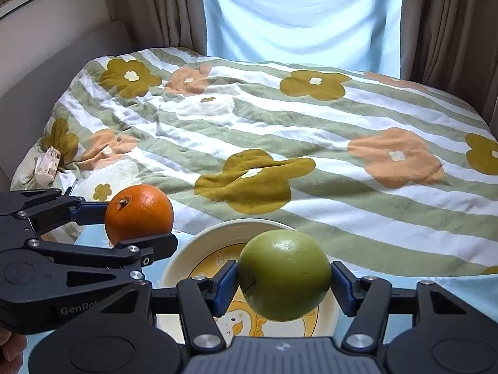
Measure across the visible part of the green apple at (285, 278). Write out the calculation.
Real span ≈ 4.9 cm
Edges: (266, 231), (302, 317)
Span in the image = √((302 - 266)² + (317 - 231)²) = 93 px
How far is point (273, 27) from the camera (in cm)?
121.2
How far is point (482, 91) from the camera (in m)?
0.922
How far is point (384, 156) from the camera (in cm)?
68.5
